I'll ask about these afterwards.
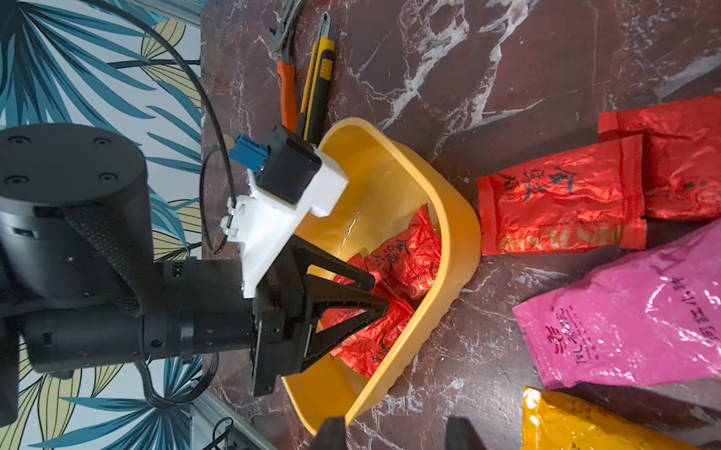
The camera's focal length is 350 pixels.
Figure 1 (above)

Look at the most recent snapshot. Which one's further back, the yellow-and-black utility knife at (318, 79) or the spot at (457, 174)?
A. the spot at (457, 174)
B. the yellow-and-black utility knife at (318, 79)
B

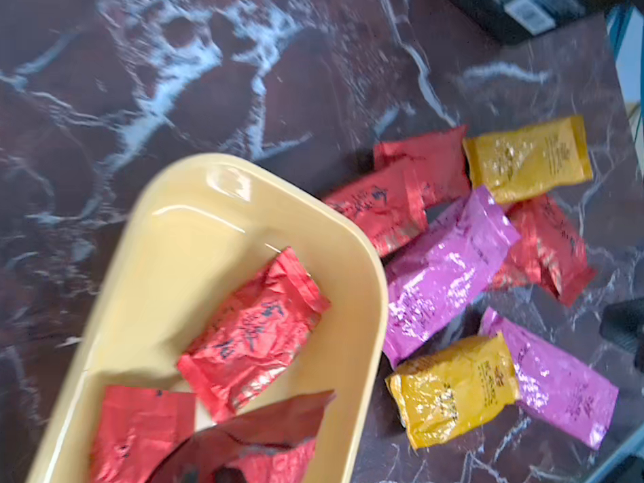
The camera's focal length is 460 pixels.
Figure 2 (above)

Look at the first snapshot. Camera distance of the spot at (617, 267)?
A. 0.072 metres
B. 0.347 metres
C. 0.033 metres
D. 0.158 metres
D

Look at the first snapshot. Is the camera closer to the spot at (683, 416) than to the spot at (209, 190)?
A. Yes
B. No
A

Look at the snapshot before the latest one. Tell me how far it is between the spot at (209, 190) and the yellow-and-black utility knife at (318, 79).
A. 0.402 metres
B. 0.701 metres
A

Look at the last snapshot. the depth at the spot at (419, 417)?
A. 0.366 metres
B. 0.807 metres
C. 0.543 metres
A

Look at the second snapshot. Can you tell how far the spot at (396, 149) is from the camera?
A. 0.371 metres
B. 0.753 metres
A

